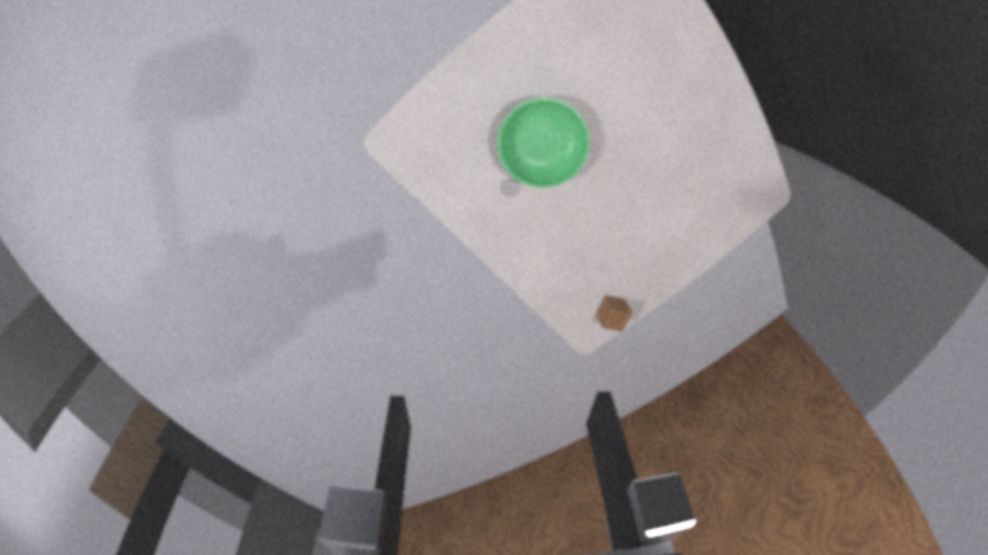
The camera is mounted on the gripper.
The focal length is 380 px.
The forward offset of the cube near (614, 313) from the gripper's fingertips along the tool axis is 23.7 centimeters.
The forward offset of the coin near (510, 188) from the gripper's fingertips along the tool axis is 26.7 centimeters.
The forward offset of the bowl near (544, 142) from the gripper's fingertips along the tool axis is 26.7 centimeters.
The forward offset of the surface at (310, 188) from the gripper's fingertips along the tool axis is 26.8 centimeters.
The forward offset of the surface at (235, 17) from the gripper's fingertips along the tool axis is 27.4 centimeters.
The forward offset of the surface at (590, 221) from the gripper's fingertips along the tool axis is 26.9 centimeters.
